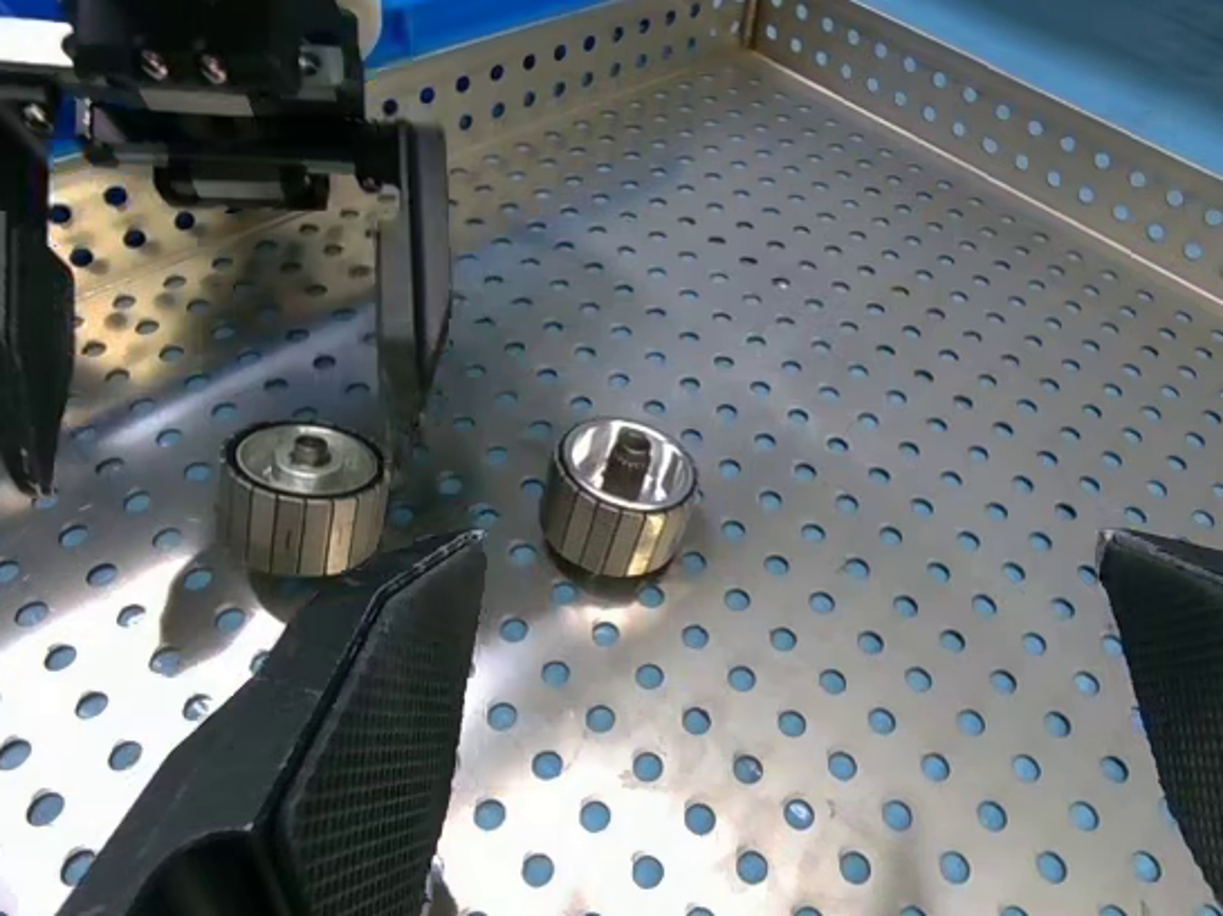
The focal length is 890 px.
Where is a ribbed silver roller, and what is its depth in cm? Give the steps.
Position in the image: (622, 479)
Edge pixels: (600, 573), (635, 422)
Apparent size = sqrt((635 - 600)^2 + (573 - 422)^2) = 155 px
True size ≈ 3.7 cm
Depth = focal length * true size / apparent size = 890 * 3.7 / 155 = 21.2 cm
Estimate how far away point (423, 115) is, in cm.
31.0
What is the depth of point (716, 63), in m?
0.41
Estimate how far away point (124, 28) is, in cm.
15.4
